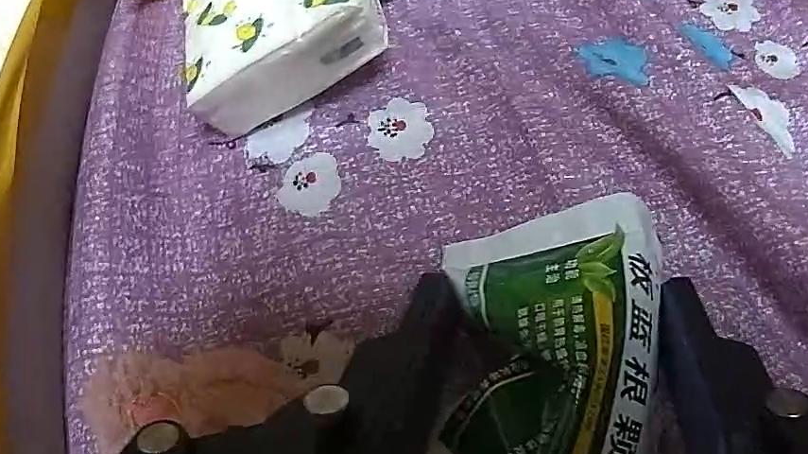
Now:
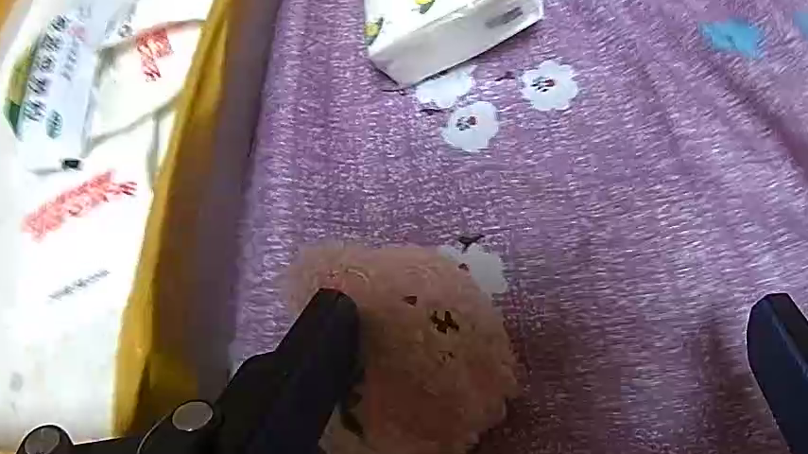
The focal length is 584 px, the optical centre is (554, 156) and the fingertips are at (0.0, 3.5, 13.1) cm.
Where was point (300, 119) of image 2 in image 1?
[116, 187]
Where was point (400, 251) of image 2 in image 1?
[218, 358]
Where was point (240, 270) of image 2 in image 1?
[66, 376]
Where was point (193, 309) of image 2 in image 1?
[14, 437]
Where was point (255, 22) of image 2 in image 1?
[70, 67]
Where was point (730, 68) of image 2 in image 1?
[612, 98]
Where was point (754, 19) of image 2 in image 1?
[637, 37]
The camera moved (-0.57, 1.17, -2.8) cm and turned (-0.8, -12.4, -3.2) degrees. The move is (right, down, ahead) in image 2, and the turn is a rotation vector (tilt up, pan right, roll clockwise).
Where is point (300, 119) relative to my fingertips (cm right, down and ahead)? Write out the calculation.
Same point in image 1: (116, 187)
Lens distortion: too large to triangulate
Depth by eye: about 16.8 cm
Right of the camera: about -7.8 cm
Down from the camera: about -1.1 cm
Offset = (right, down, depth) - fingertips = (-7.8, -1.1, 16.8) - (0.0, 3.5, 13.1) = (-7.8, -4.6, 3.7) cm
If I closed now, would that point be between the fingertips? no
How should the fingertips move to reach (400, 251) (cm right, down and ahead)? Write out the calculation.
Same point in image 1: (218, 358)
Lens distortion: too large to triangulate
Depth by eye: about 13.1 cm
Right of the camera: about -3.6 cm
Down from the camera: about 2.2 cm
Offset = (right, down, depth) - fingertips = (-3.6, 2.2, 13.1) - (0.0, 3.5, 13.1) = (-3.6, -1.3, 0.0) cm
If I closed now, would that point be between the fingertips? maybe
